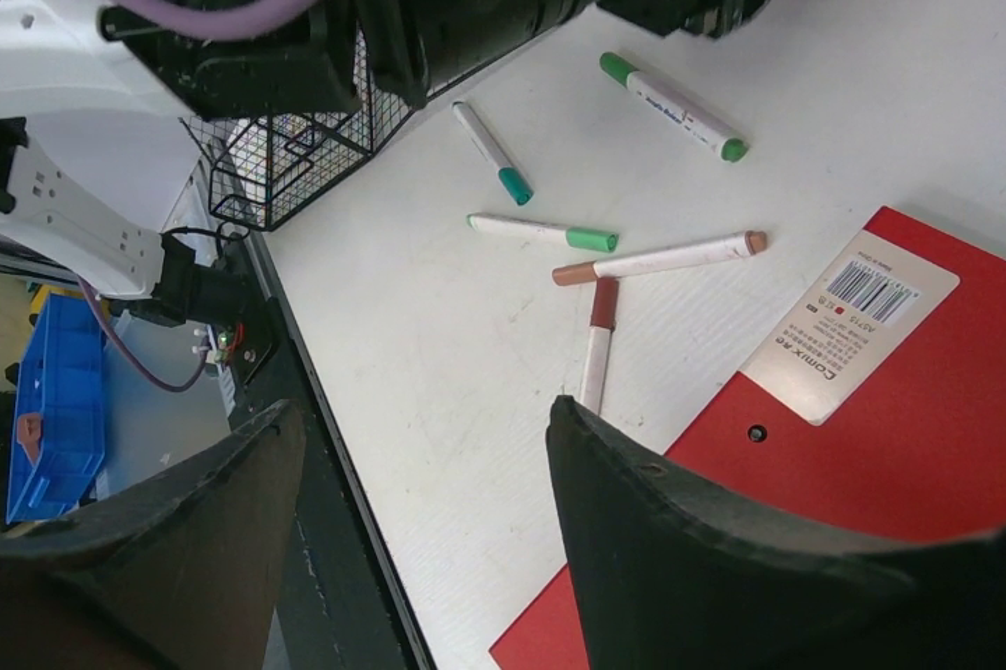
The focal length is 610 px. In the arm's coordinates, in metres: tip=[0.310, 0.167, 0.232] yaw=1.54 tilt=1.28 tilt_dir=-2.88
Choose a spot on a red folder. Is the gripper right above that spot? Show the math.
Red folder: at (904, 471)
Going straight down, the gripper lands at: (729, 464)
Gap right in the picture ≈ 0.072 m
Gap up in the picture ≈ -0.008 m
Picture right, in the arm's axes = (cos(yaw), sin(yaw)) = (cos(1.54), sin(1.54)) = (0.031, 1.000)
Picture up, in the arm's axes = (-sin(yaw), cos(yaw)) = (-1.000, 0.031)
Move = gap right · picture right + gap up · picture up = 0.072 · (0.031, 1.000) + (-0.008) · (-1.000, 0.031) = (0.010, 0.072) m
Goal = tip + move = (0.310, 0.167) + (0.010, 0.072) = (0.320, 0.239) m
Length of the move = √(0.010² + 0.072²) = 0.073 m
Lined up (within 0.02 m)? 0.073 ≥ 0.02, so no
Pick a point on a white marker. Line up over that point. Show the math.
White marker: at (513, 180)
Going straight down, the gripper lands at: (729, 464)
Gap right in the picture ≈ -0.113 m
Gap up in the picture ≈ 0.202 m
Picture right, in the arm's axes = (cos(yaw), sin(yaw)) = (cos(1.54), sin(1.54)) = (0.031, 1.000)
Picture up, in the arm's axes = (-sin(yaw), cos(yaw)) = (-1.000, 0.031)
Move = gap right · picture right + gap up · picture up = -0.113 · (0.031, 1.000) + 0.202 · (-1.000, 0.031) = (-0.206, -0.107) m
Goal = tip + move = (0.310, 0.167) + (-0.206, -0.107) = (0.104, 0.060) m
Length of the move = √((-0.206)² + (-0.107)²) = 0.232 m
Lined up before moving (within 0.02 m)? 0.232 ≥ 0.02, so no
